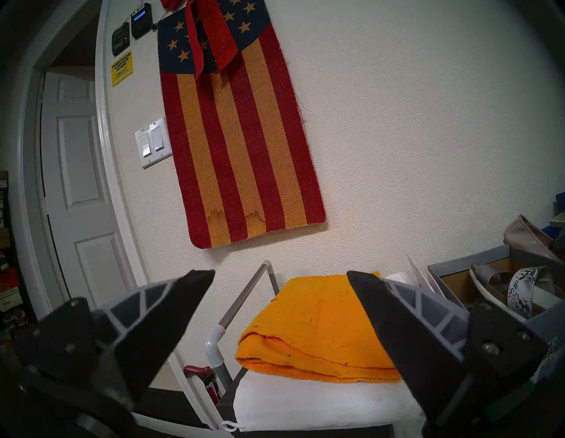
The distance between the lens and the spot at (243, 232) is 52 cm.
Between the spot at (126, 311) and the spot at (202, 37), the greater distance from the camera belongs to the spot at (202, 37).
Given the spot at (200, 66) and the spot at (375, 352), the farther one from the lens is the spot at (200, 66).
